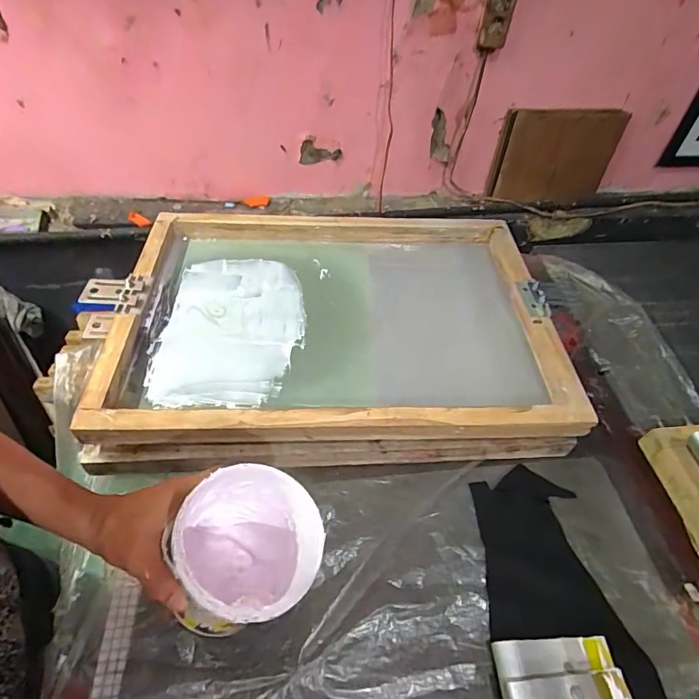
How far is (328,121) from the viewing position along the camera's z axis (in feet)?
3.73

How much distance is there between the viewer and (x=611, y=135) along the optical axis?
3.920ft

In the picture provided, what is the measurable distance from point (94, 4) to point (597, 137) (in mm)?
1267

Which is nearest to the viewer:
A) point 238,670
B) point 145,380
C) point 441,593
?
point 238,670

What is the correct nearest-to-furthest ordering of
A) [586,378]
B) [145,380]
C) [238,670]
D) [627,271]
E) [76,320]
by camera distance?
1. [238,670]
2. [145,380]
3. [586,378]
4. [627,271]
5. [76,320]

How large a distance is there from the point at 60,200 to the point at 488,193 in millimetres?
1257

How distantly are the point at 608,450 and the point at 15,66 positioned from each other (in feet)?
4.91

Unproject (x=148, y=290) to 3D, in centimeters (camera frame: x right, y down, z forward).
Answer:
(-31.4, -9.2, 69.5)

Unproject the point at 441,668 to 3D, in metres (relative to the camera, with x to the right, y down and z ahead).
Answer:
(0.099, 0.342, 0.476)

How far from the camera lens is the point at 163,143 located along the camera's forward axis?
1.23m

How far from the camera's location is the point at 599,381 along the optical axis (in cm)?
75.1

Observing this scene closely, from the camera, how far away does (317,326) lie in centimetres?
70.6

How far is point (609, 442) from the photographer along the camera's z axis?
0.68 metres

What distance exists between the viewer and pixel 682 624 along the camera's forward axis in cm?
51.3

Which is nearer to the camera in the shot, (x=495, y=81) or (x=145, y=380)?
(x=145, y=380)

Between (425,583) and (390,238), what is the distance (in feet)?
1.96

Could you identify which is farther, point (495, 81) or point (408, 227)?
point (495, 81)

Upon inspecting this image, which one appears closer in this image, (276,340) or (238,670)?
(238,670)

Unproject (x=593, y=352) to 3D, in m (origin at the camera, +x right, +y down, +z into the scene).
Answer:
(0.429, 0.006, 0.783)

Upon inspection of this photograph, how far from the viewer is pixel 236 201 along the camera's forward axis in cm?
128.9

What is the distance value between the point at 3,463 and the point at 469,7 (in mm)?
1161

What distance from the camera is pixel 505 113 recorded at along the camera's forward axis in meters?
1.15

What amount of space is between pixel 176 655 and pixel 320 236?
2.236ft
